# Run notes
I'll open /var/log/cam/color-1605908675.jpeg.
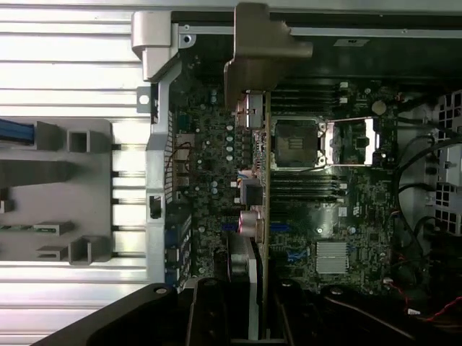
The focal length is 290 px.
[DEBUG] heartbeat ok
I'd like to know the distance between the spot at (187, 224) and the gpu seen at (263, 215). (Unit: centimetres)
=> 23.6 centimetres
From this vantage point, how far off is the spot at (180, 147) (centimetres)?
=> 36.4 centimetres
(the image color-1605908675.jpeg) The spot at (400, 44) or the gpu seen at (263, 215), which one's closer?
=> the gpu seen at (263, 215)
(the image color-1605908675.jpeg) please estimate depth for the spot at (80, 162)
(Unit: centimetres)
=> 40.9 centimetres
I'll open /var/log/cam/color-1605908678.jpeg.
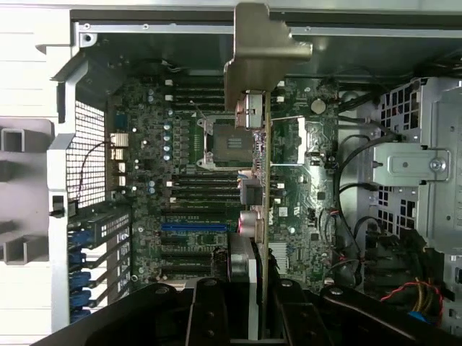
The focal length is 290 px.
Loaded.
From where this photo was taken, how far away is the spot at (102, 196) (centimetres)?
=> 34.8 centimetres
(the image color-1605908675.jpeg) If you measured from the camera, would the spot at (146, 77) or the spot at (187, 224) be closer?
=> the spot at (146, 77)
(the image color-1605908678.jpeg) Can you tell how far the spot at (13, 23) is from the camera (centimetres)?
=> 40.3 centimetres
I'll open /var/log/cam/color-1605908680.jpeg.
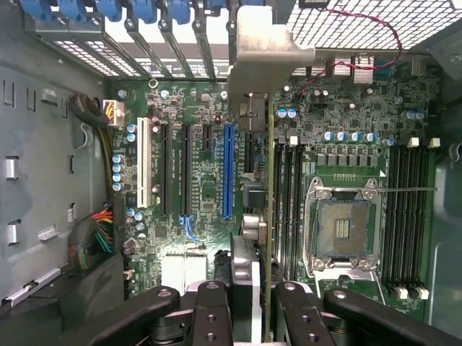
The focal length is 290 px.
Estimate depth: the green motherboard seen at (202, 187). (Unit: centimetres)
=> 28.3 centimetres
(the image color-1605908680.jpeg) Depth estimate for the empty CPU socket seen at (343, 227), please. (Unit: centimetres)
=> 28.4 centimetres
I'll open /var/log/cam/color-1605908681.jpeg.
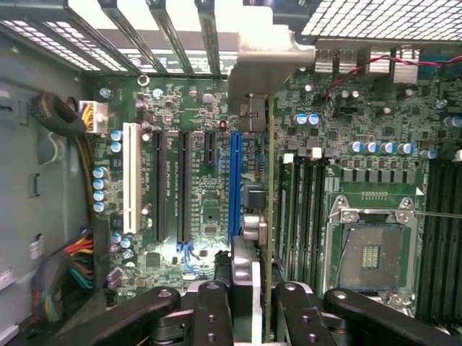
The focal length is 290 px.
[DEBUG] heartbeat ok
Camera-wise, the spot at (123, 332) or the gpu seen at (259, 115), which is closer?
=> the spot at (123, 332)
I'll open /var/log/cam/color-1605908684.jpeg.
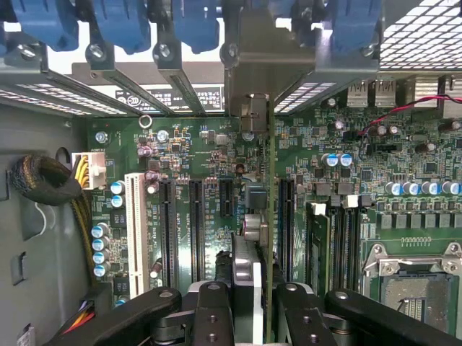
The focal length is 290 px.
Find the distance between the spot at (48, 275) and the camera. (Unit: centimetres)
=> 16.2 centimetres
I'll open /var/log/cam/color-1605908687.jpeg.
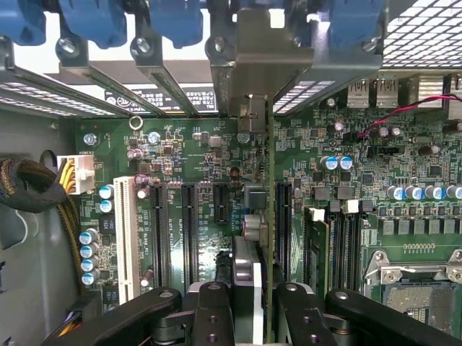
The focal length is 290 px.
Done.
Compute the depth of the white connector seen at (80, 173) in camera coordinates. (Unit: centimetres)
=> 16.7 centimetres
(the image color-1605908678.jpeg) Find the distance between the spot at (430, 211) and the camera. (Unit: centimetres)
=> 31.6 centimetres
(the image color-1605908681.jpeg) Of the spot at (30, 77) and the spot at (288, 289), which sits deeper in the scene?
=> the spot at (30, 77)
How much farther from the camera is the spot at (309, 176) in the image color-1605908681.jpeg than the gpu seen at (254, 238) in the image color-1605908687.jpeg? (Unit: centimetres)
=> 8.1 centimetres
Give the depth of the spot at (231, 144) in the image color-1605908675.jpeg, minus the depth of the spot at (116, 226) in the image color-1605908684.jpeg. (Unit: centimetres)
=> 19.9 centimetres
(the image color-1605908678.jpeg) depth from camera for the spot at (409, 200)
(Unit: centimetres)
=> 33.3 centimetres
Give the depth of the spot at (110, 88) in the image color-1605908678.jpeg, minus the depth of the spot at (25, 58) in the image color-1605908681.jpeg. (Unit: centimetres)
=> 16.6 centimetres
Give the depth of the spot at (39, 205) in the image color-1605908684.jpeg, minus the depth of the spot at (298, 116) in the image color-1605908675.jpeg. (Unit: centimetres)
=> -24.1 centimetres
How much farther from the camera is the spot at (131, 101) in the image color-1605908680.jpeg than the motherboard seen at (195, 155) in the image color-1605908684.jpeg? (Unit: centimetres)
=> 8.3 centimetres
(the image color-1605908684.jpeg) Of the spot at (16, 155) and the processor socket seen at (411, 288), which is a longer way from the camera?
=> the processor socket seen at (411, 288)
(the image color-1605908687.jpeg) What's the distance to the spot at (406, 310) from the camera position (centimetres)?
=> 19.6 centimetres
